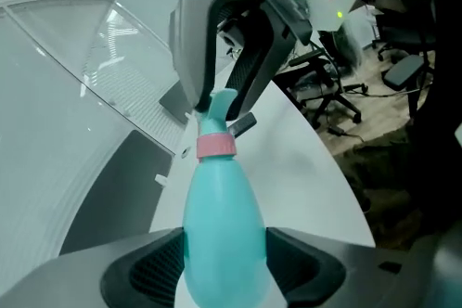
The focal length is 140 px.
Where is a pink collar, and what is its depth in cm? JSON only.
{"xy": [214, 146], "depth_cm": 8.3}
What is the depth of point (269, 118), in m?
0.38
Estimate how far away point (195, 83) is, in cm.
8.2
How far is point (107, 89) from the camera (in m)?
0.55
